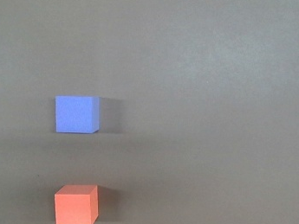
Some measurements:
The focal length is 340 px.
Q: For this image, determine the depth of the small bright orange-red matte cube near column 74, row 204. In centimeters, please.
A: 57.5 centimeters
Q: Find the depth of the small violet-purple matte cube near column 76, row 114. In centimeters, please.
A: 56.2 centimeters
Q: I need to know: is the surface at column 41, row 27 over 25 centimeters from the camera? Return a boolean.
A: True
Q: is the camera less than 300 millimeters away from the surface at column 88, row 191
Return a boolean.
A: False
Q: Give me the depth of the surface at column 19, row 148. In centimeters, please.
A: 63.8 centimeters
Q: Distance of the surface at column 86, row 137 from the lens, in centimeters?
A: 62.7 centimeters
